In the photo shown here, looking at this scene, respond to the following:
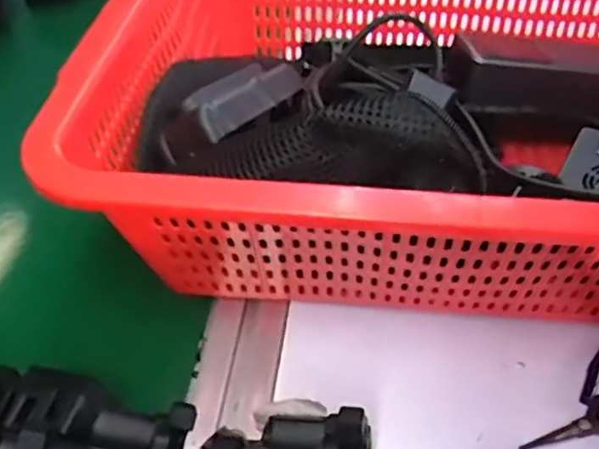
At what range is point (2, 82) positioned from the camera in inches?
25.22

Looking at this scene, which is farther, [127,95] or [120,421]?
[127,95]

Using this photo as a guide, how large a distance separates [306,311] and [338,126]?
122mm

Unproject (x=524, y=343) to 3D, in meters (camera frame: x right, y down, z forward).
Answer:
(0.123, 0.065, 0.337)

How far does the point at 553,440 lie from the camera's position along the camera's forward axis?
0.977ft

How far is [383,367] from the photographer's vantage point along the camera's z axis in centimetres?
32.8

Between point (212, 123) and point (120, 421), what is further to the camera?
point (212, 123)

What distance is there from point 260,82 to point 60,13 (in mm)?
360

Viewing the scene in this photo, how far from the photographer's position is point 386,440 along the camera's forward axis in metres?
0.303

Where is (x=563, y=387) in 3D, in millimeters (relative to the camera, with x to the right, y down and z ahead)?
(139, 86, 322)

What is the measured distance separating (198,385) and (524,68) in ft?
0.886

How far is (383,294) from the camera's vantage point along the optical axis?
0.333m

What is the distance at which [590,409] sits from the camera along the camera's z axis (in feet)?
1.014

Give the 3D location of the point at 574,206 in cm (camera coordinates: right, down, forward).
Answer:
(10.9, -0.7, 24.5)

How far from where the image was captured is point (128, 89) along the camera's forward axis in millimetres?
350

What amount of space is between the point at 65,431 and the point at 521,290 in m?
0.219

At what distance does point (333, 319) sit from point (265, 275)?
50 millimetres

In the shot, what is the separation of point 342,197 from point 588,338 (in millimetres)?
182

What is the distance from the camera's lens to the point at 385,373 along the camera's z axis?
12.83 inches

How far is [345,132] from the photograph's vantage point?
0.917ft
